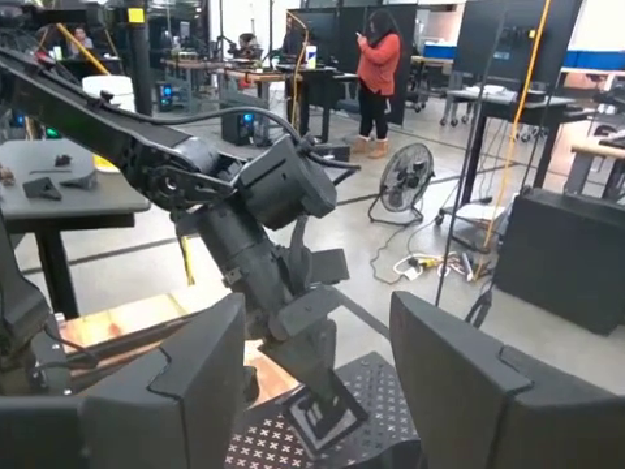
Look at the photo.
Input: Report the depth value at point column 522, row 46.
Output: about 224.4 centimeters
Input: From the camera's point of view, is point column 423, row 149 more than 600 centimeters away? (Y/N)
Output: N
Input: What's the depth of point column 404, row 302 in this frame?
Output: about 9.9 centimeters
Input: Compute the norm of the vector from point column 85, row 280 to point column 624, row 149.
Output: about 285.7 centimeters
